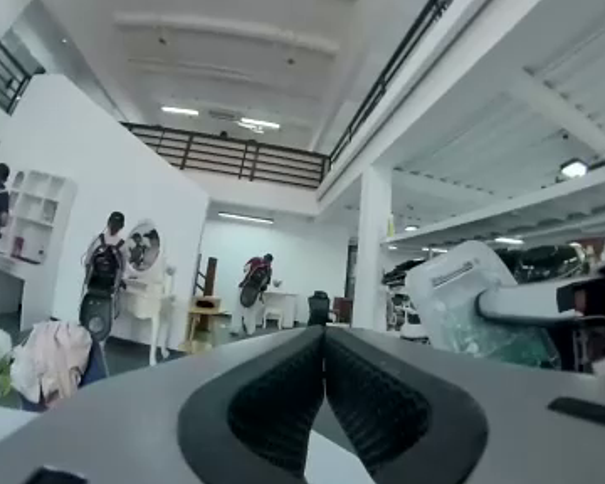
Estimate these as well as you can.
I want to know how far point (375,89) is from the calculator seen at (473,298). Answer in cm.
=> distance from point (375,89) to the calculator seen at (473,298) is roughly 358 centimetres
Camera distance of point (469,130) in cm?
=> The camera is separated from point (469,130) by 199 centimetres.
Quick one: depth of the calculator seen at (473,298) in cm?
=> The calculator seen at (473,298) is at a depth of 22 centimetres.
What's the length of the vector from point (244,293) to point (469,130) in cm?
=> The distance separating point (244,293) and point (469,130) is roughly 392 centimetres.
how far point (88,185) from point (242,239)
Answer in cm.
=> The vector from point (88,185) to point (242,239) has a length of 302 centimetres.
